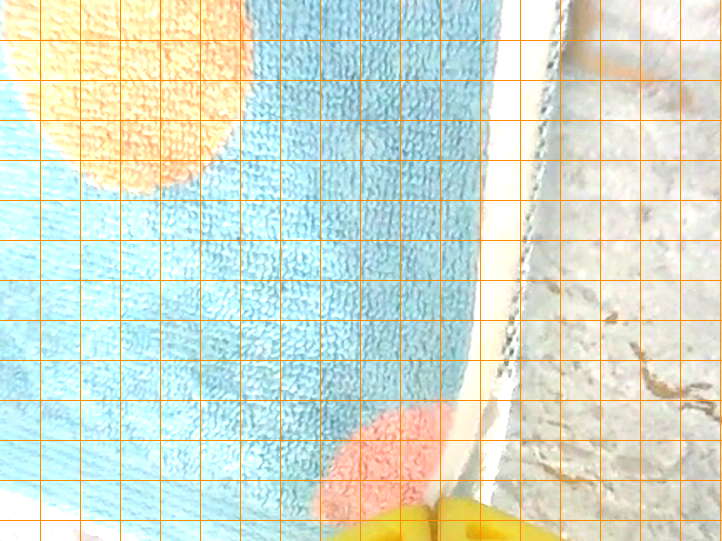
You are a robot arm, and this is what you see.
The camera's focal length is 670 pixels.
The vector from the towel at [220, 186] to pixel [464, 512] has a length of 60 millimetres.
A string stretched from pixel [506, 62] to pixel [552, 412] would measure 51 millimetres.
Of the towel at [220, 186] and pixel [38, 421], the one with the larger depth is pixel [38, 421].
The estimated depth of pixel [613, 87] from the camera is 86 millimetres.
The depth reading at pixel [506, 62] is 86 millimetres.
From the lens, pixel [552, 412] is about 97 millimetres away.
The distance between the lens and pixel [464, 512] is 85 millimetres.
